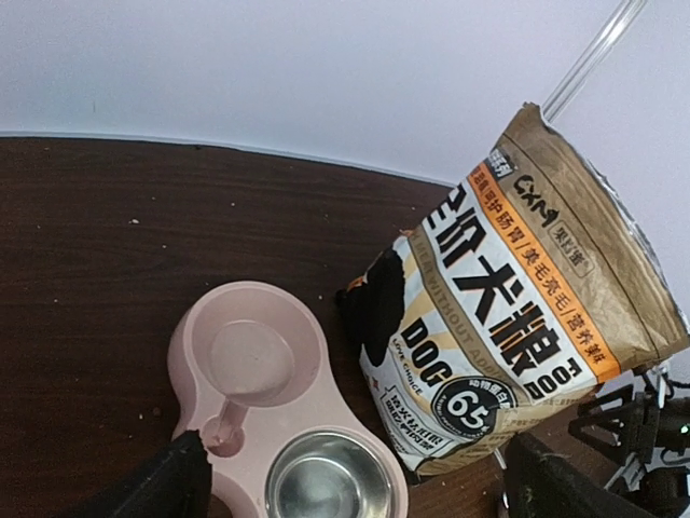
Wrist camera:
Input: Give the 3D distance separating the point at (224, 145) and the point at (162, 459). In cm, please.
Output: about 58.0 centimetres
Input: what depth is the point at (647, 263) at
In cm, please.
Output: about 18.2 centimetres
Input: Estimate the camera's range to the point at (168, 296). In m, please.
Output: about 0.355 metres
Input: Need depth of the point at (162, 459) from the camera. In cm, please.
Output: about 7.2 centimetres
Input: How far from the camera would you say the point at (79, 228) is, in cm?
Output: about 34.3 centimetres
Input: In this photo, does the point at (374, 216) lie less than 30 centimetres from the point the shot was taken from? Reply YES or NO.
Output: NO
